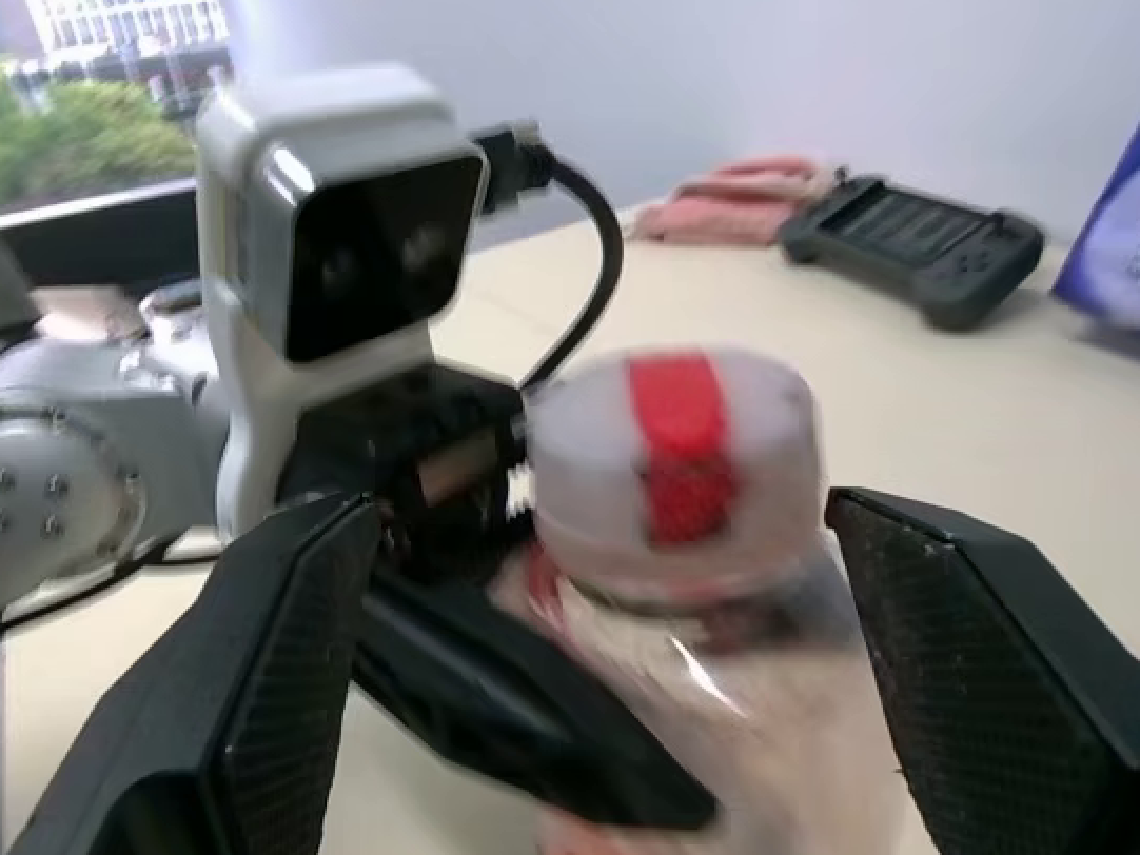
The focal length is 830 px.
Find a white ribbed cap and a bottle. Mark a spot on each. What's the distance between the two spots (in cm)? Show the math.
White ribbed cap: pixel (770, 493), depth ≈ 9.8 cm
Bottle: pixel (685, 575), depth ≈ 10.0 cm
Gap across the image ≈ 1.4 cm
Depth gap = 10.0 - 9.8 = 0.2 cm
Distance = √(gap across the image² + depth gap²) = √(1.4² + 0.2²) = 1.4 cm
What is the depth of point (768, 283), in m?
0.651
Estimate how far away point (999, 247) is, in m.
0.530
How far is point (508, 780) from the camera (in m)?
0.111
